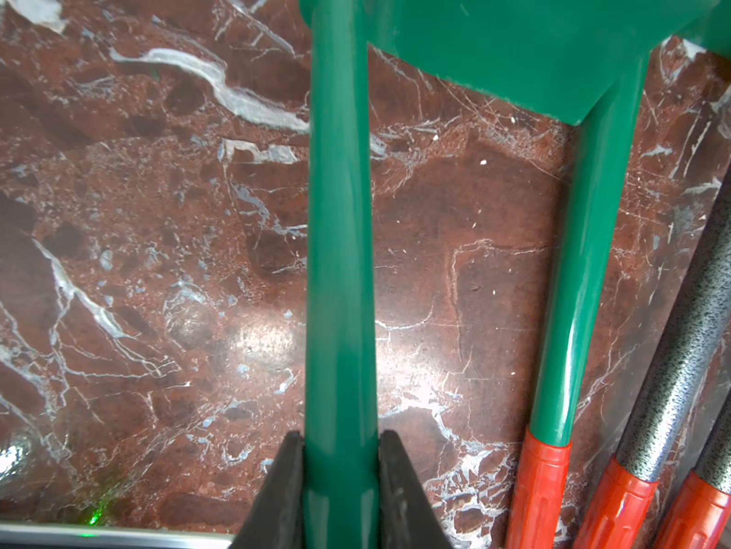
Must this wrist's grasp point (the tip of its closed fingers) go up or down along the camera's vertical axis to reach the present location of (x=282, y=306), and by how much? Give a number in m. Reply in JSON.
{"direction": "up", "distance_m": 0.034}

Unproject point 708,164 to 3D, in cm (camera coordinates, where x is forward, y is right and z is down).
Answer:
(21.1, 21.5, -6.5)

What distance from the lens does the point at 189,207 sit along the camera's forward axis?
14.2cm

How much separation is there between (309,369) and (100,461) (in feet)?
0.536

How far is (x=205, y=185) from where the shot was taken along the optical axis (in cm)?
14.2

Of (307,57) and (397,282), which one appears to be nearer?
(307,57)

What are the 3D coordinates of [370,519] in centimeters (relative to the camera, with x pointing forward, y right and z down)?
(7.6, 0.1, 5.6)

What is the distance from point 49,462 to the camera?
0.150m

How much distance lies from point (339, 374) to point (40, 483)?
19.7 centimetres

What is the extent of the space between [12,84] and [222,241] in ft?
0.329

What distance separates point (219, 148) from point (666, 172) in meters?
0.262

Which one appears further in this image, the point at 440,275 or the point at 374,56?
the point at 440,275

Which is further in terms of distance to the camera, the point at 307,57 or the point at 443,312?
the point at 443,312

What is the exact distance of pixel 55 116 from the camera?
12.2cm

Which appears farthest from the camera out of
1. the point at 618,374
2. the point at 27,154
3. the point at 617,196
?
the point at 618,374

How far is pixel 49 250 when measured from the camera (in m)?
0.131

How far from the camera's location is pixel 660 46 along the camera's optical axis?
0.184 meters

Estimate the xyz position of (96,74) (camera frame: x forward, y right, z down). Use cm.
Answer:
(12.2, -11.5, -8.0)

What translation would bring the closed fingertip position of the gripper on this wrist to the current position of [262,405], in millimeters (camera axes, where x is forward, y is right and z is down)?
(77, -52, 20)

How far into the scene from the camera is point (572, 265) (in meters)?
0.187

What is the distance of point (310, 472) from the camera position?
0.079 m

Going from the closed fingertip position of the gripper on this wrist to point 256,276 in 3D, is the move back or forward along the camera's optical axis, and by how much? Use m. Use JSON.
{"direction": "forward", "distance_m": 0.061}

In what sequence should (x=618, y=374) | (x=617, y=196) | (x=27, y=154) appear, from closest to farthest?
(x=27, y=154) → (x=617, y=196) → (x=618, y=374)

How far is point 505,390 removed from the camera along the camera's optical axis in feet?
0.692

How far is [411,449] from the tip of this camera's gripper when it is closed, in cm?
12.6

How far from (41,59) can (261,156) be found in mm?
93

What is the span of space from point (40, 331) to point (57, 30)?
12.5 centimetres
